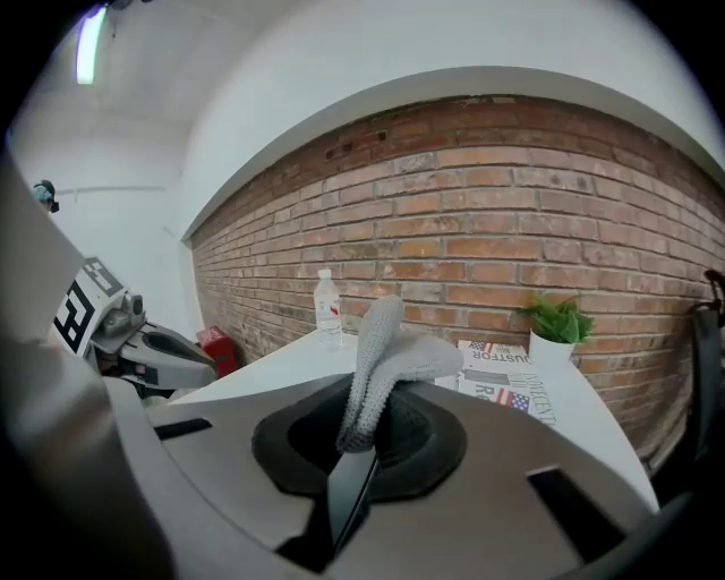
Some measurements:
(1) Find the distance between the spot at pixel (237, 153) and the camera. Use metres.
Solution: 0.529 metres
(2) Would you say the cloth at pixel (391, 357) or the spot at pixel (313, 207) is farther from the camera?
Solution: The spot at pixel (313, 207)
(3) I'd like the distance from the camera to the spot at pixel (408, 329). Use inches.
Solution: 18.8 inches
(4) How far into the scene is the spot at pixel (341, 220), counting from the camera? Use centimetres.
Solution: 52.2 centimetres
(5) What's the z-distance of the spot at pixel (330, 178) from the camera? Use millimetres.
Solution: 517 millimetres
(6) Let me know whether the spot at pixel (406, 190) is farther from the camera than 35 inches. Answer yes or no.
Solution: No
